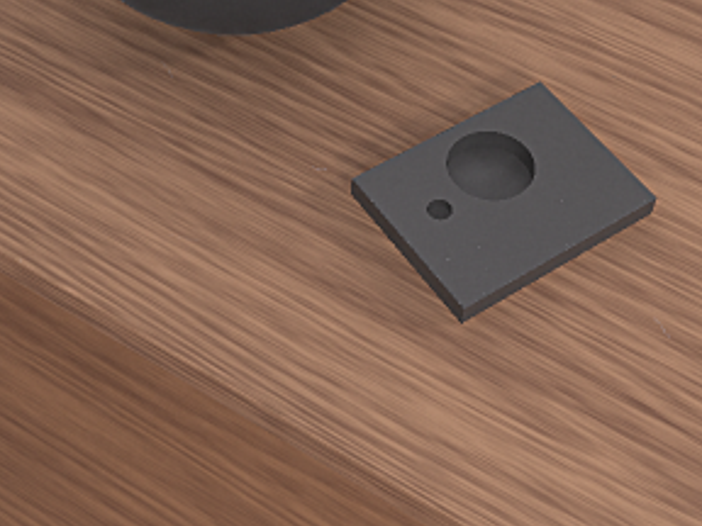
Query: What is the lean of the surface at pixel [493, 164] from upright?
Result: 90°.
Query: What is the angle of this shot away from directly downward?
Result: 35°.
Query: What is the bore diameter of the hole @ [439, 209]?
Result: 15 mm.
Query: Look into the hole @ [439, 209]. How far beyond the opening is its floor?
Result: 6 mm.
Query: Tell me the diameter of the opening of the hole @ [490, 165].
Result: 54 mm.
